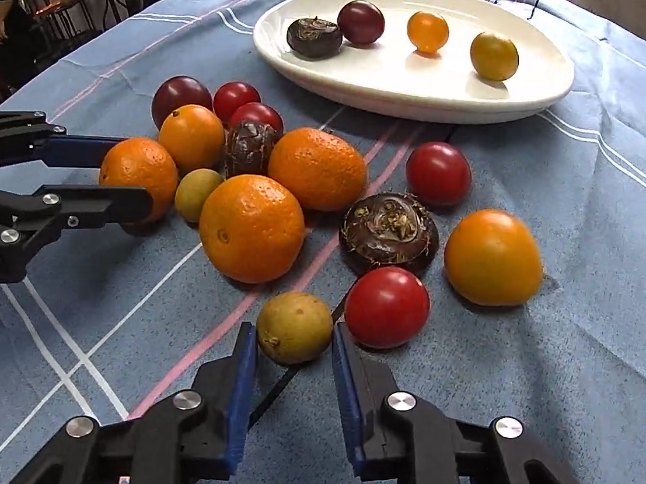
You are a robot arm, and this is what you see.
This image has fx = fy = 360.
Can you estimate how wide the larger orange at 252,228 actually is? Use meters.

0.042m

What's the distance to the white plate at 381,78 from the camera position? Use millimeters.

231mm

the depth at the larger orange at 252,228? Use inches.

5.1in

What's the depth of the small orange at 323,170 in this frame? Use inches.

5.7in

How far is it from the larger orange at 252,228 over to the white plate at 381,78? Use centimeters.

17.0cm

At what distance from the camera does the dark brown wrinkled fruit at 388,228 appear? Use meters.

0.138m

